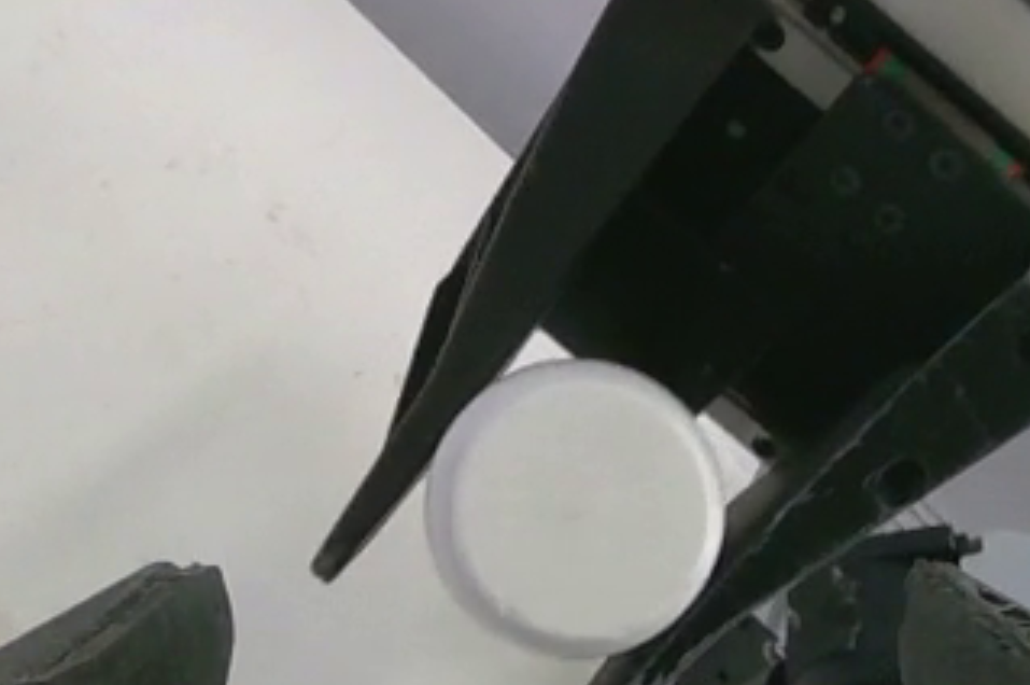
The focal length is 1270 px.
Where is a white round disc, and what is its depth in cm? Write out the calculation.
Position in the image: (573, 489)
Edges: (427, 510), (721, 510)
Apparent span = 721 - 427 = 294 px
Actual span ≈ 4.5 cm
Depth = focal length * actual span / apparent span = 1270 * 4.5 / 294 = 19.4 cm
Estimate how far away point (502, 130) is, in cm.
74.9
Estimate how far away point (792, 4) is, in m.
0.21
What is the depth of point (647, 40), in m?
0.20
